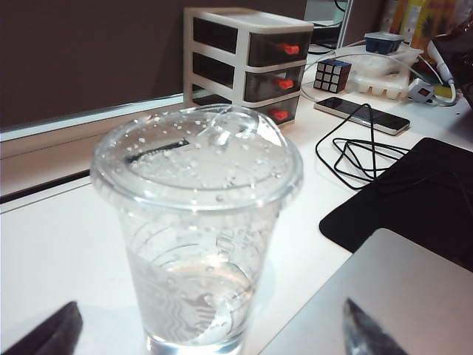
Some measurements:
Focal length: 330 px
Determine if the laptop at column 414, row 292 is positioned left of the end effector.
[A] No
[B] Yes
[A] No
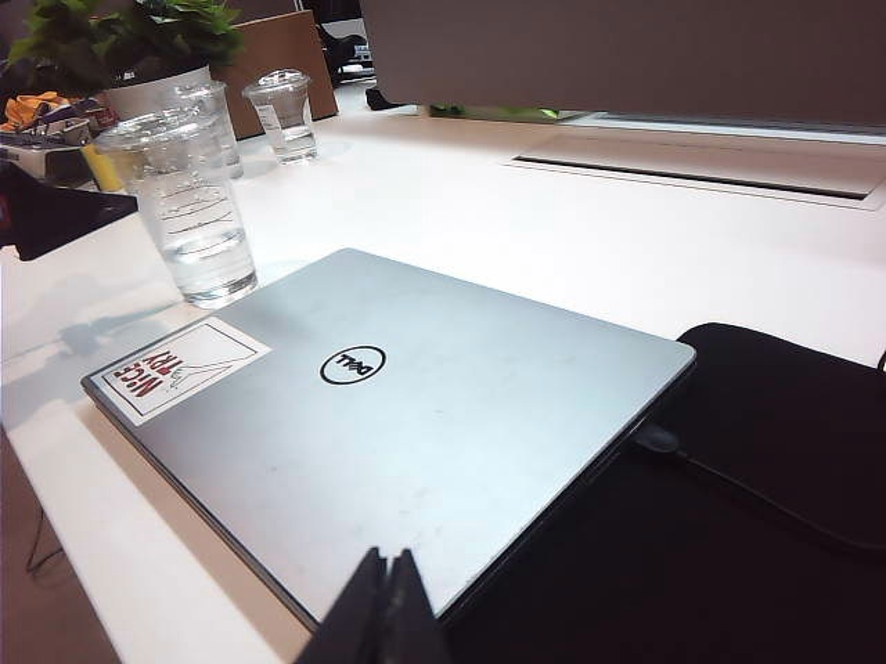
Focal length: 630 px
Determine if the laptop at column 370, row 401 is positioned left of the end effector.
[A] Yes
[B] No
[A] Yes
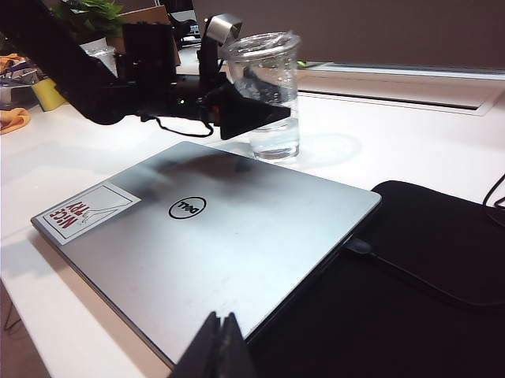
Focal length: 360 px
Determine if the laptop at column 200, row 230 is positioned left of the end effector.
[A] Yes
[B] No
[A] Yes
